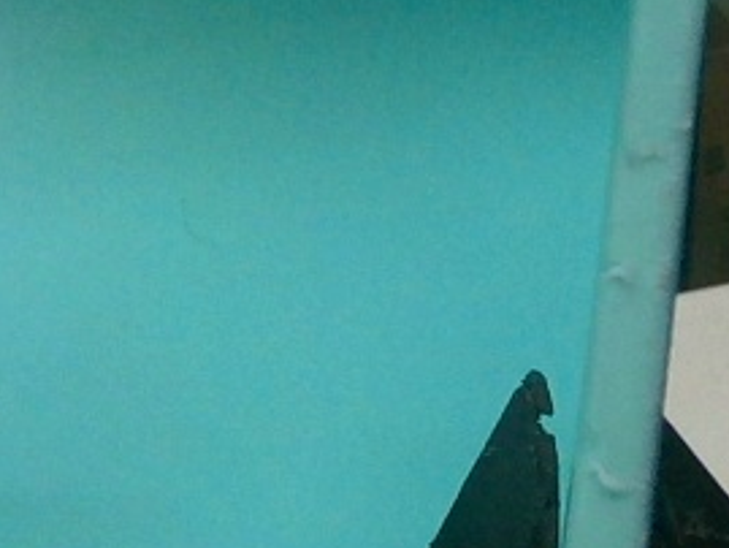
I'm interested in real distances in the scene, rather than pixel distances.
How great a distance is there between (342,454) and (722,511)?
0.269 feet

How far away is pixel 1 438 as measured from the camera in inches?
6.70

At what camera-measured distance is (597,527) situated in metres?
0.073

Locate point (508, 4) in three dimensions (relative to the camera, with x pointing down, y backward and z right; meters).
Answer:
(-0.040, -0.159, 0.021)

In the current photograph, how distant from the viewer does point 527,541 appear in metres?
0.078

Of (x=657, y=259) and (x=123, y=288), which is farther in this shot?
(x=123, y=288)

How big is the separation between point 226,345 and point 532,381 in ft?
0.254

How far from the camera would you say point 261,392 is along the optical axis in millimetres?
162

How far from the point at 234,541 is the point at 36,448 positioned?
34mm

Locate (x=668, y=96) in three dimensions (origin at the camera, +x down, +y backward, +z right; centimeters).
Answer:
(-1.2, -7.2, 2.1)

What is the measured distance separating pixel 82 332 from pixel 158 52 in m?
0.045

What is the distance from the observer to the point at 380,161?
16.2cm

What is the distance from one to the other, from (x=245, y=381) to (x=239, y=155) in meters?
0.034

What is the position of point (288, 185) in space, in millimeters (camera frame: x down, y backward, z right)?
(-14, -166, -11)

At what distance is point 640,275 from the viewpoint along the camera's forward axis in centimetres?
7.7

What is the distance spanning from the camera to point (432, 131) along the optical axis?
0.160 m

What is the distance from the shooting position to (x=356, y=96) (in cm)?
16.5

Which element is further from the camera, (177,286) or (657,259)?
(177,286)

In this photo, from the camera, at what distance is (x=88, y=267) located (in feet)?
0.570
